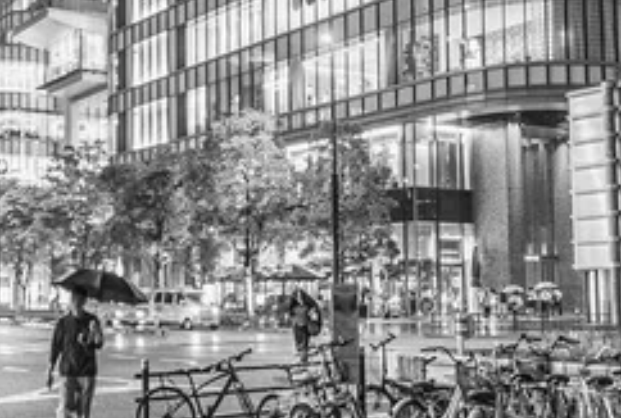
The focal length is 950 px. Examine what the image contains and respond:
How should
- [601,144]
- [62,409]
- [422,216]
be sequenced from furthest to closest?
[422,216]
[601,144]
[62,409]

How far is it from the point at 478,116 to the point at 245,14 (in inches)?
722

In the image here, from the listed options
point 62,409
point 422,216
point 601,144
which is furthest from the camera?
point 422,216

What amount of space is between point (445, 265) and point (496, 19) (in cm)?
1495

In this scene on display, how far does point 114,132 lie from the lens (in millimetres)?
75787

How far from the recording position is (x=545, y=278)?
58.2 meters

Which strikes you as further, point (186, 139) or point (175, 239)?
point (186, 139)

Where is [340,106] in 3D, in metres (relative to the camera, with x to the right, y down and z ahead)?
(1.59, -6.15, 58.82)

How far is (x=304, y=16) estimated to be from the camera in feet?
201

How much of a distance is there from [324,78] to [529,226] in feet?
49.0

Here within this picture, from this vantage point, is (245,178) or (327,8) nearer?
(245,178)

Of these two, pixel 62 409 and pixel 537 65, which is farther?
pixel 537 65

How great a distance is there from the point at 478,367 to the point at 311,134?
4784cm

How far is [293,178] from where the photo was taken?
4972 centimetres

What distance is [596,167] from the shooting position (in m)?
13.3

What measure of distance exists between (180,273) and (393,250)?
20375mm

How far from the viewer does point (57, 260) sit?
67.5 meters

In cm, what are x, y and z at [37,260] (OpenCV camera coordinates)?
(-2127, 396, 7180)

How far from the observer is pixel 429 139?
58419 millimetres

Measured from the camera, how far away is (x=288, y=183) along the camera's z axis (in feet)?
161

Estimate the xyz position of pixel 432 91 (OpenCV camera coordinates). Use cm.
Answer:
(638, -636, 5404)

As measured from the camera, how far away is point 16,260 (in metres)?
71.6

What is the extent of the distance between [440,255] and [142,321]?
2257 cm
